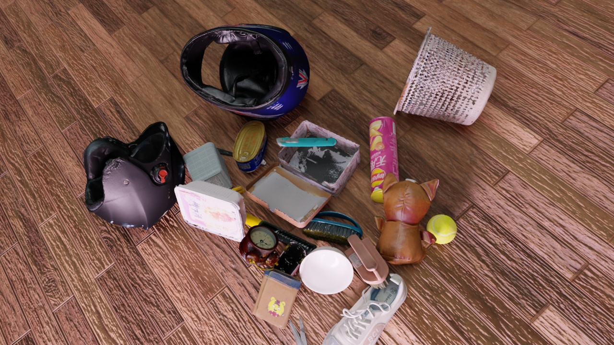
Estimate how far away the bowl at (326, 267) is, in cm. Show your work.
Opposite edges: (299, 270), (353, 270)
Actual span across the view ≈ 12.2 cm
Span in the image = 353 - 299 = 54 px
Focal length ≈ 440 px
Depth = focal length · actual span / span in the image = 440 · 12.2 / 54 = 99.4 cm
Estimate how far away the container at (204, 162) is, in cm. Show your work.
Opposite edges: (207, 142), (229, 188)
Actual span across the view ≈ 13.1 cm
Span in the image = √((229 - 207)² + (188 - 142)²) = 51 px
Depth = focal length · actual span / span in the image = 440 · 13.1 / 51 = 113.0 cm
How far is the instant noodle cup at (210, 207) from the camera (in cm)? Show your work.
Opposite edges: (175, 195), (245, 218)
Actual span across the view ≈ 17.7 cm
Span in the image = √((245 - 175)² + (218 - 195)²) = 74 px
Depth = focal length · actual span / span in the image = 440 · 17.7 / 74 = 105.2 cm
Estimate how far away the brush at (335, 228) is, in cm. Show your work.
Opposite edges: (306, 225), (362, 237)
Actual span across the view ≈ 13.4 cm
Span in the image = √((362 - 306)² + (237 - 225)²) = 57 px
Depth = focal length · actual span / span in the image = 440 · 13.4 / 57 = 103.4 cm
